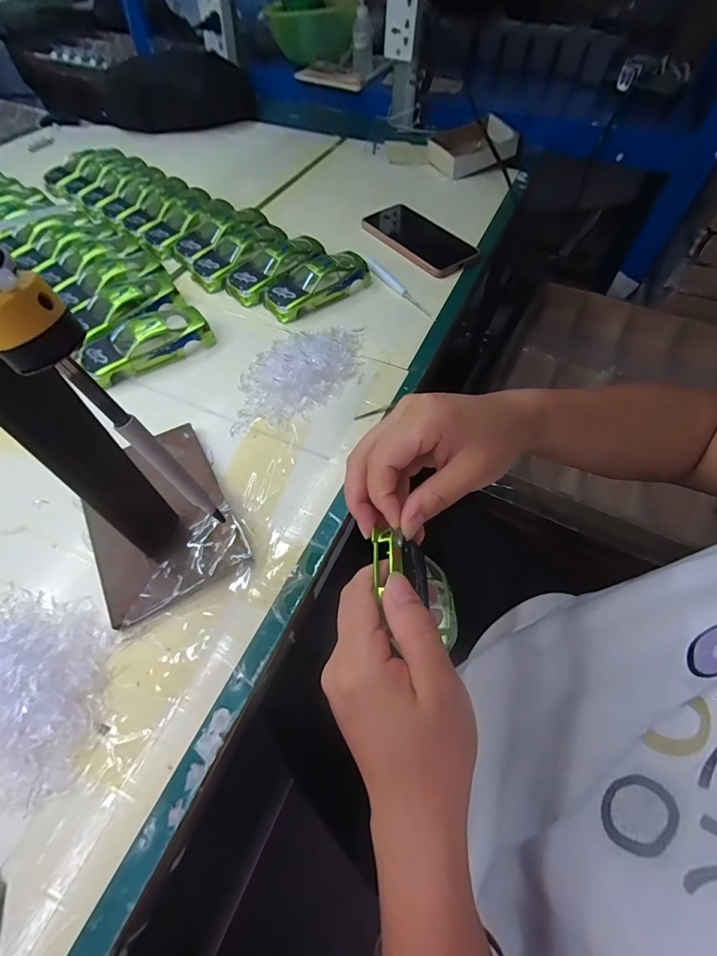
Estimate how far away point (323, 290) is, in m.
0.46
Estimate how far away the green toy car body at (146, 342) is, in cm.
42.0
